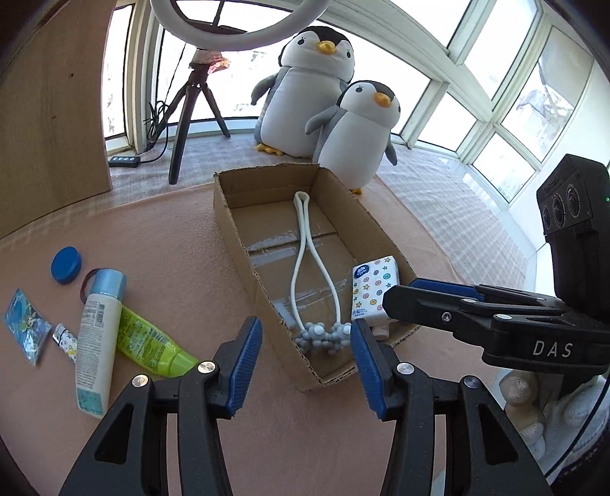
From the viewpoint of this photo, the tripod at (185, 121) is 27.6 centimetres away.
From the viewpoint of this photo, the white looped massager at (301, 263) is 28.8 centimetres away.
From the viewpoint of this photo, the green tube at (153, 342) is 17.0 centimetres away.
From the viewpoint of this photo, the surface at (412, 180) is 59.0 centimetres away.
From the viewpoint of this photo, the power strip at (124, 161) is 29.6 centimetres away.
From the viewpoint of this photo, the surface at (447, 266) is 39.7 centimetres away.
